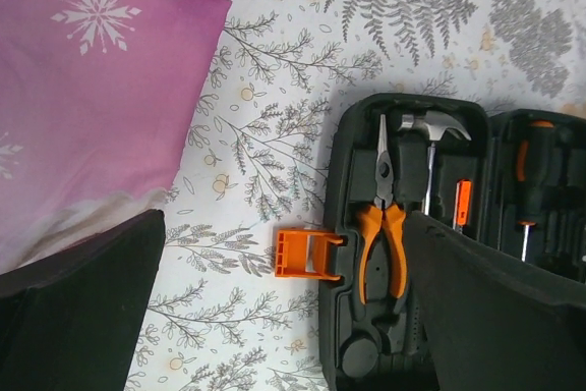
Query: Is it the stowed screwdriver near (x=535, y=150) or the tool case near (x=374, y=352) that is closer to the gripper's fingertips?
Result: tool case
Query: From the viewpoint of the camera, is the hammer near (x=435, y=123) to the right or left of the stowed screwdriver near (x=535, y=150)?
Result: left
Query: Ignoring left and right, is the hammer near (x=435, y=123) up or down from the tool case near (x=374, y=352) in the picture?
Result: up
